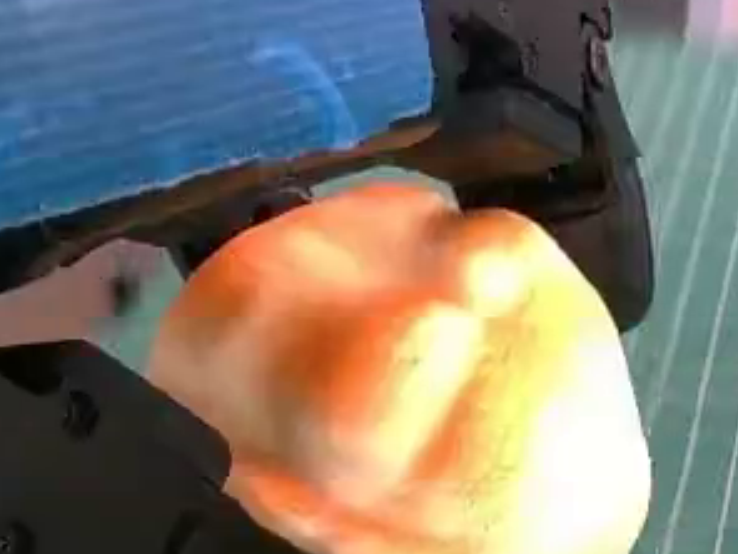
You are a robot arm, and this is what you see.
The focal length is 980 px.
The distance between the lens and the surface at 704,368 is 22.2 cm.
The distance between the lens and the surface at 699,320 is 23.4 cm.
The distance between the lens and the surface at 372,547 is 12.7 cm.
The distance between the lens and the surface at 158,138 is 6.7 cm.
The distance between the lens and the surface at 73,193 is 6.4 cm.
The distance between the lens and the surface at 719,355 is 22.4 cm.
